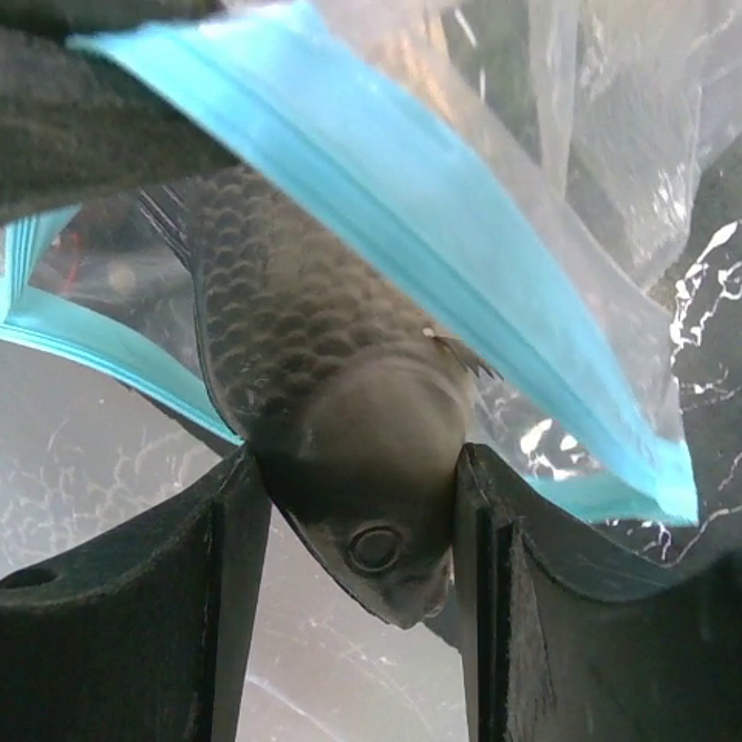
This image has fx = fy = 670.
what's the side-to-side gap from the fingers to the dark grey toy fish at column 317, row 356
I need it in mm. Just the number. Count right as positive.
Answer:
-7
